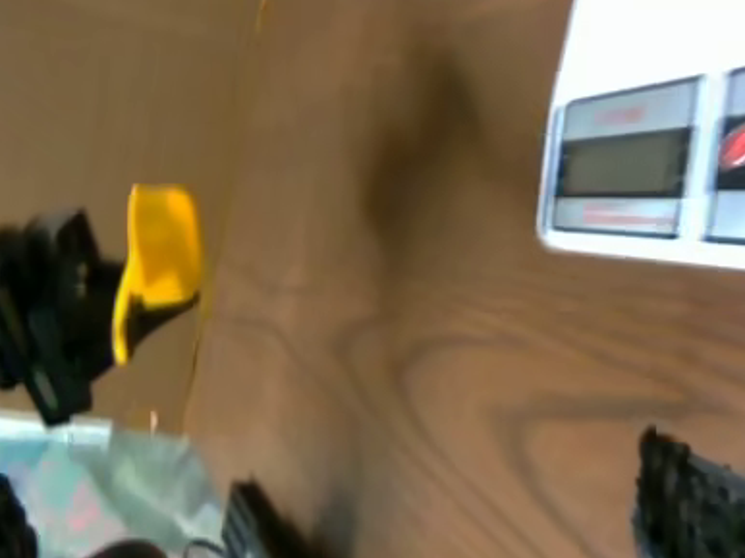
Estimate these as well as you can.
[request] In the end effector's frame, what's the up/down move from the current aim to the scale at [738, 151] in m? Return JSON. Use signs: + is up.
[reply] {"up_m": 0.031}
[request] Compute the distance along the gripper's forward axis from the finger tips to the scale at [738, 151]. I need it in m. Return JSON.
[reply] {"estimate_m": 0.124}
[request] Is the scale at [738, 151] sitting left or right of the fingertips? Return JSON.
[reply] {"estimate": "right"}
